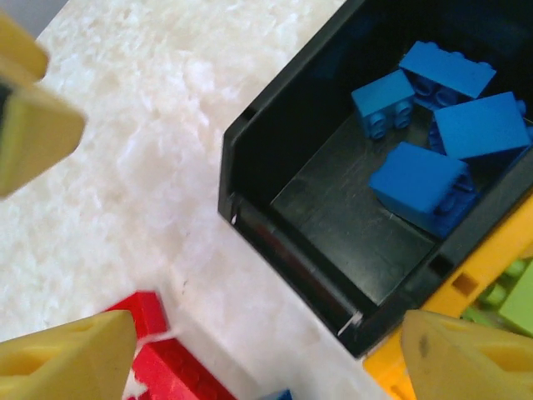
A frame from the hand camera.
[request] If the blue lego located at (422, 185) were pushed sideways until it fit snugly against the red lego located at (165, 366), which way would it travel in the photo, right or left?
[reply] Left.
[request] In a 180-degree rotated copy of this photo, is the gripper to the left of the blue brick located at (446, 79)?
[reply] No.
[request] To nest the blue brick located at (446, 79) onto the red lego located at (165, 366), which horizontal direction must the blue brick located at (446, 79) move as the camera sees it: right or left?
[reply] Left.
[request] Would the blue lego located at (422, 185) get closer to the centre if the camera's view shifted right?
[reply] Yes.
